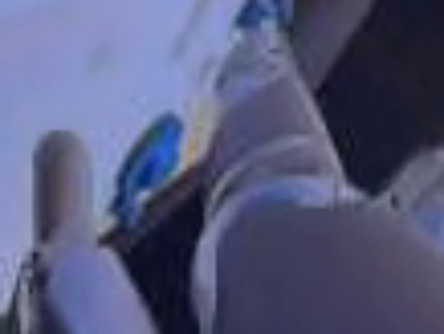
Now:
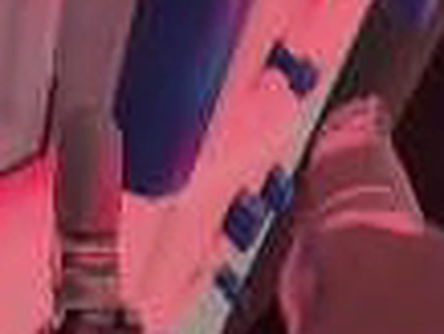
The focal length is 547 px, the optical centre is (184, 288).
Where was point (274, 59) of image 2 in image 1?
out of view
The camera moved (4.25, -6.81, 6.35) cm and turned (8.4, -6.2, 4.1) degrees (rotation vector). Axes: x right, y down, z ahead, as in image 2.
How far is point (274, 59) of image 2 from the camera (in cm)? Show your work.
In image 1: out of view, so can't triangulate
Estimated depth ≈ 21.1 cm
